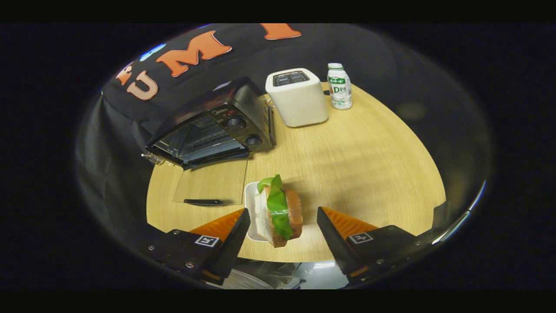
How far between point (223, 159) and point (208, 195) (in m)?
0.130

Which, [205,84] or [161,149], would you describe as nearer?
[161,149]

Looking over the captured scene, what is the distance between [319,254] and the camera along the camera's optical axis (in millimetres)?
205

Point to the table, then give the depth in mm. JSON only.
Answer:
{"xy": [369, 165], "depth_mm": 262}

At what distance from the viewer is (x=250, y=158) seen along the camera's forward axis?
380 mm

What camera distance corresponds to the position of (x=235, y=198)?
330 millimetres

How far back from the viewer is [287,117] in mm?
341

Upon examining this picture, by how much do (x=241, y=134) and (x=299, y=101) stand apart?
15.3 centimetres

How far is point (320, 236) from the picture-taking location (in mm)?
224

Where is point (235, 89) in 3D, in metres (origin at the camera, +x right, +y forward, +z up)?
(-0.095, 0.244, 0.171)

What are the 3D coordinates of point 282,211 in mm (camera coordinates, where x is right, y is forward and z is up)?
(1, 147, -62)

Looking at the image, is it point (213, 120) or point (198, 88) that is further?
point (198, 88)

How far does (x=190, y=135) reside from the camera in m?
0.469

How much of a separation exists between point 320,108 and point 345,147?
4.87 inches

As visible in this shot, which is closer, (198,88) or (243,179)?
(243,179)

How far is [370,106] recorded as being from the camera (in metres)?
0.344

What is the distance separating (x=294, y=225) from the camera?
0.141m

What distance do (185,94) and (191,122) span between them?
636 mm
